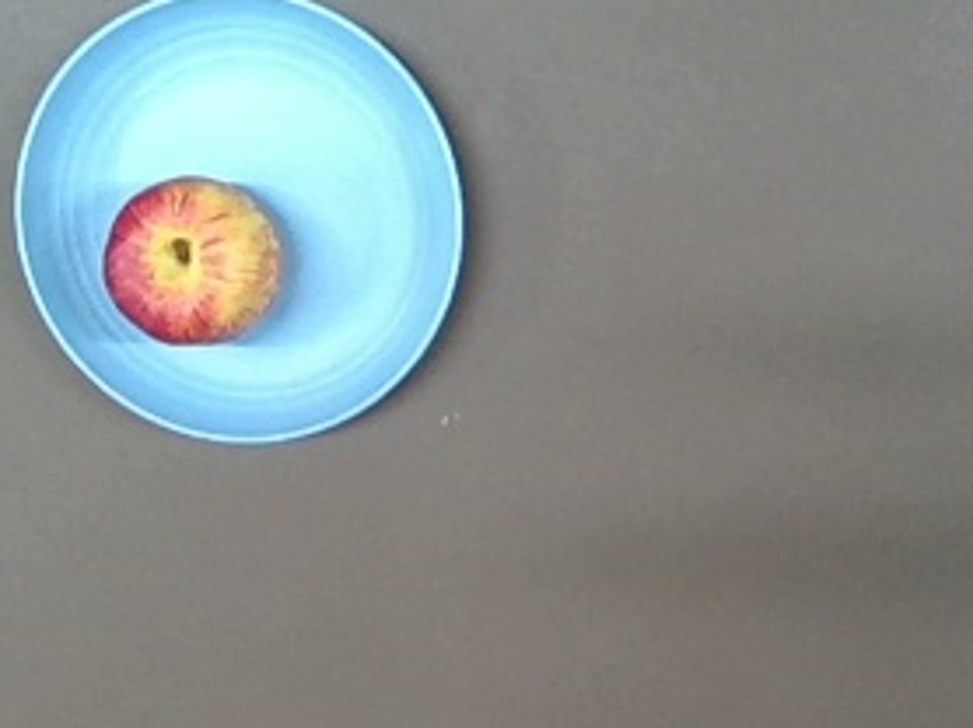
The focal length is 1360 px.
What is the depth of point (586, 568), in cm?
65.9
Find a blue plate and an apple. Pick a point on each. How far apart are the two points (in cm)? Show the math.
Blue plate: at (264, 92), depth ≈ 60.5 cm
Apple: at (194, 260), depth ≈ 56.5 cm
Gap in the image plane ≈ 8.4 cm
Depth gap = 60.5 - 56.5 = 4.0 cm
Distance = √(gap in the image plane² + depth gap²) = √(8.4² + 4.0²) = 9.3 cm
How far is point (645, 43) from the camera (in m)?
0.599
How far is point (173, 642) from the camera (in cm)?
67.4
